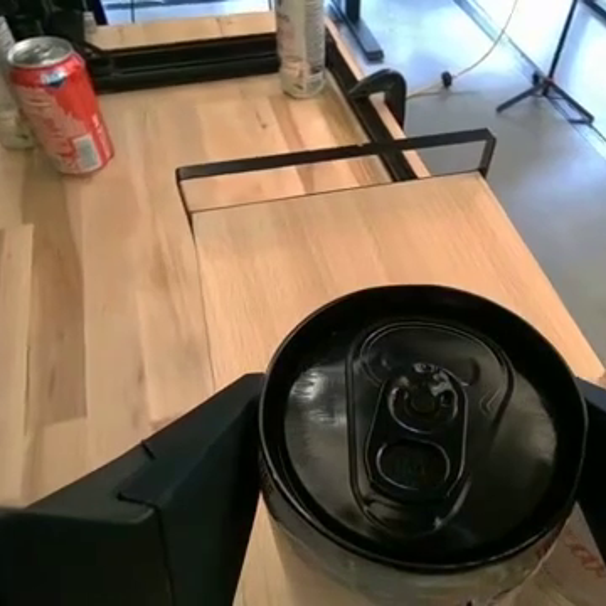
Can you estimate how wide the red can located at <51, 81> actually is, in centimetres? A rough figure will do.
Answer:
roughly 6 centimetres
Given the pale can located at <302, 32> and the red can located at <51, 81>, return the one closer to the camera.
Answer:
Going with the red can.
